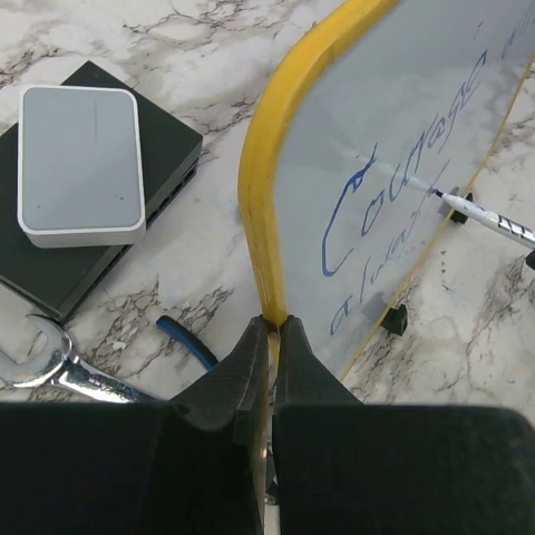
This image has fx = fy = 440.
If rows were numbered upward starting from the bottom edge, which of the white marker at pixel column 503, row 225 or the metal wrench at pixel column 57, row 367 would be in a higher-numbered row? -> the white marker
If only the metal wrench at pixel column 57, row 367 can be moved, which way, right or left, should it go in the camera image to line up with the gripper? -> right
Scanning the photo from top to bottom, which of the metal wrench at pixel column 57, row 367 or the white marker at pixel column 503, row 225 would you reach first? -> the white marker
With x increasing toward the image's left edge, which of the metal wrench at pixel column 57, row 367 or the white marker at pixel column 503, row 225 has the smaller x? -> the white marker
